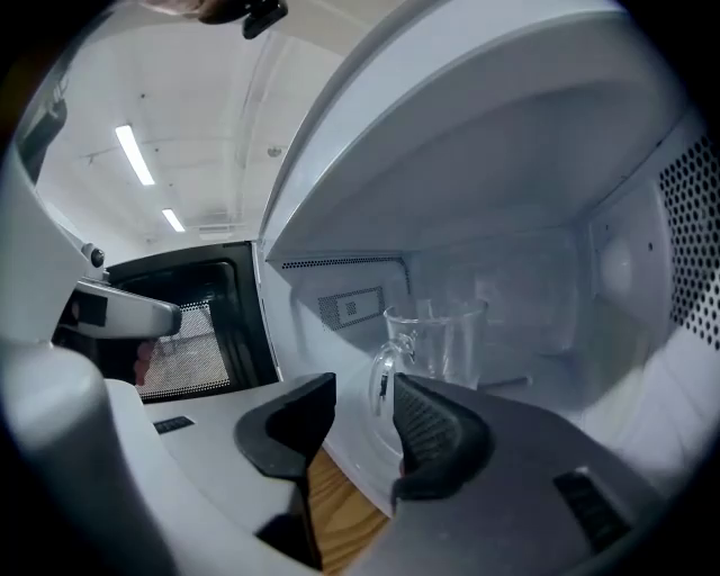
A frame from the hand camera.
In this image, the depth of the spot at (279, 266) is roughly 19 cm.
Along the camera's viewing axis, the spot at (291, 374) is 20 cm out.
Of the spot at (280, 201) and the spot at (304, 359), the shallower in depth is the spot at (280, 201).
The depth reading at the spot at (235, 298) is 17 cm.
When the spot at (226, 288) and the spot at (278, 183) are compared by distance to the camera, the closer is the spot at (278, 183).
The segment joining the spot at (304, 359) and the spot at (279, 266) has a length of 12 cm.
